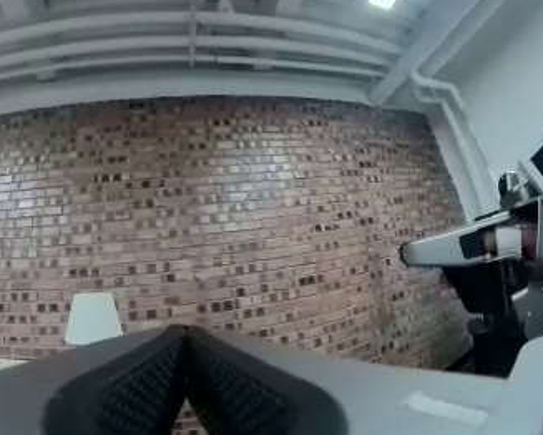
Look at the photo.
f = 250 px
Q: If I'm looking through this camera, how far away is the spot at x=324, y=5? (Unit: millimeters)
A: Around 1714 millimeters.
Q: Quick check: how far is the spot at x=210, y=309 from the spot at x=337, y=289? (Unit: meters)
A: Around 0.798 meters.
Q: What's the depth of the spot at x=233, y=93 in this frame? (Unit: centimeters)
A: Around 171.6 centimeters.
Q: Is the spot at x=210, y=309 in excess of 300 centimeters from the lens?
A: No.
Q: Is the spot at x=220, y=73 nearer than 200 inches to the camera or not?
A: Yes.
